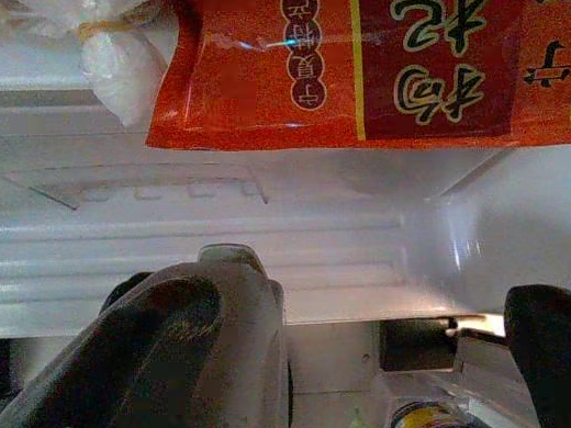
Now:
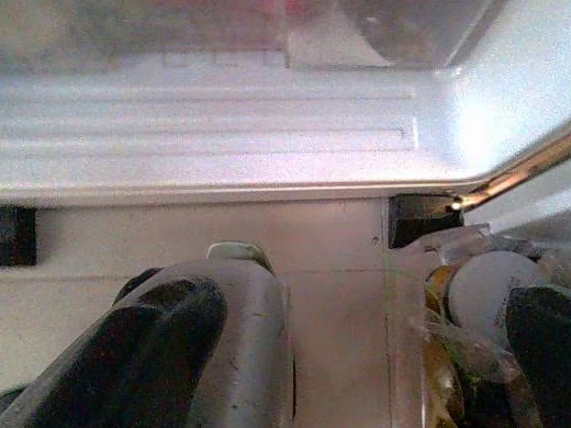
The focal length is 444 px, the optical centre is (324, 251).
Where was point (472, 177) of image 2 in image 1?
[466, 311]
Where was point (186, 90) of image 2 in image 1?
[158, 224]
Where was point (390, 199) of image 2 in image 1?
[381, 321]
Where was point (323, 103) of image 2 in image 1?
[305, 235]
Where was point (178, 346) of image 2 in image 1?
on the gripper
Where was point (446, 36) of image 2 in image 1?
[435, 175]
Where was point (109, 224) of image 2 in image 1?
hidden
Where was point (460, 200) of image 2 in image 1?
[455, 325]
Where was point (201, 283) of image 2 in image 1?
on the gripper
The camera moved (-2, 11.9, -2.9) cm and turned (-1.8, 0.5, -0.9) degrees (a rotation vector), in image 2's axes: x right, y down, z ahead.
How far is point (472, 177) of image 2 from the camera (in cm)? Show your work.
In image 1: (466, 311)
Lens distortion: small
Without the rotation = (466, 311) rotated by (1.8, -0.5, 0.9) degrees = (460, 299)
Shift in y = 299 - 177 = 122 px
Pixels from centre = 299 - 251 = 48 px
Depth = (focal length × move down - pixels from centre × move ahead) / shift = (444 × 11.9 - 48 × (-2.9)) / 122 = (5283.6 - (-139.2)) / 122 = 5422.8 / 122 = 44.4 cm
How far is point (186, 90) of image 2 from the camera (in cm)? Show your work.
In image 1: (158, 224)
Lens distortion: small
Without the rotation = (158, 224) rotated by (1.8, -0.5, 0.9) degrees = (154, 207)
Shift in y = 207 - 90 = 117 px
Pixels from centre = 207 - 251 = -44 px
Depth = (focal length × move down - pixels from centre × move ahead) / shift = (444 × 11.9 - (-44) × (-2.9)) / 117 = (5283.6 - 127.6) / 117 = 5156 / 117 = 44.1 cm
